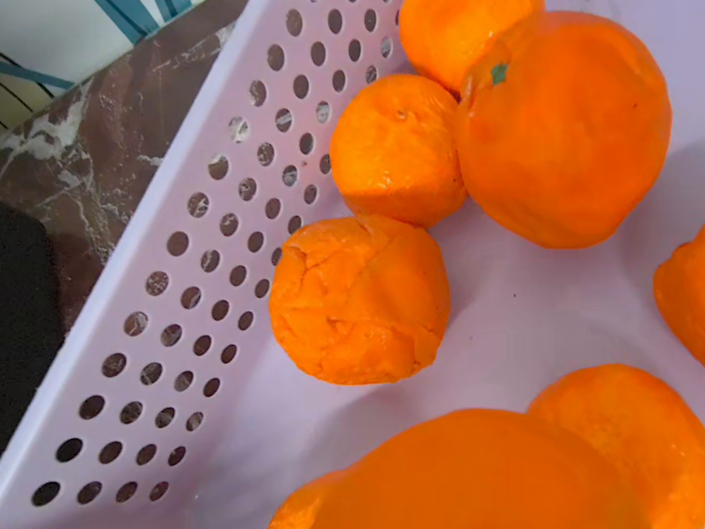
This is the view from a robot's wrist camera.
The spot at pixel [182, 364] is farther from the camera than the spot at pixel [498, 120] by 5.7 centimeters.
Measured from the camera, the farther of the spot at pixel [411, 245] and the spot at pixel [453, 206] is the spot at pixel [453, 206].
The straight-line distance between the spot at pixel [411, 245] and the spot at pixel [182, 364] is 10.3 centimeters.
